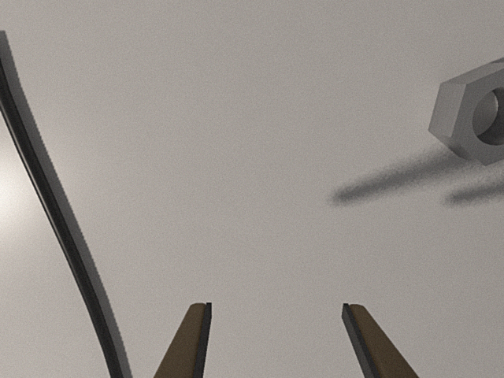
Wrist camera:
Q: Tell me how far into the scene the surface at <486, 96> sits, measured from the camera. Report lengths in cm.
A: Close to 13.7 centimeters.
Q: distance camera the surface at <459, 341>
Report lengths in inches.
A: I'd say 6.8 inches.
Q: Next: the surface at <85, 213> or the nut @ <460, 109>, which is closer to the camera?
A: Looks like the nut @ <460, 109>.
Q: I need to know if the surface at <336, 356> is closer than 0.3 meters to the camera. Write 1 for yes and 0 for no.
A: 1
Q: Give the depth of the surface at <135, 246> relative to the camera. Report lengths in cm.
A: That's 15.4 centimeters.
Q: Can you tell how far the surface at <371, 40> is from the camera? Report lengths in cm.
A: 13.0 centimeters or so.
